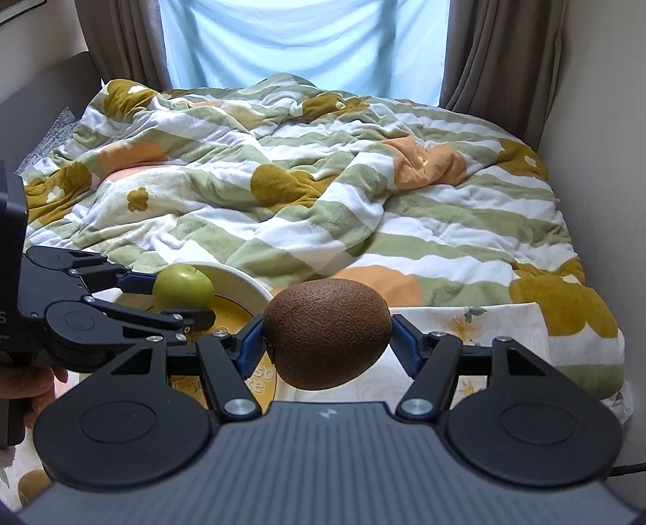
Which of the spot at pixel (112, 183) and the spot at pixel (202, 21) is at the front, depth-wise?
[A] the spot at pixel (202, 21) [B] the spot at pixel (112, 183)
B
So how far away from us is the spot at pixel (383, 337) in this picture?
[A] 2 inches [B] 5 inches
B
From where this photo was taken, how far away is the spot at pixel (436, 369)?
[A] 3 inches [B] 2 inches
A
Identify the one closer to the camera: the spot at pixel (412, 227) or the spot at pixel (136, 161).
[A] the spot at pixel (412, 227) [B] the spot at pixel (136, 161)
A
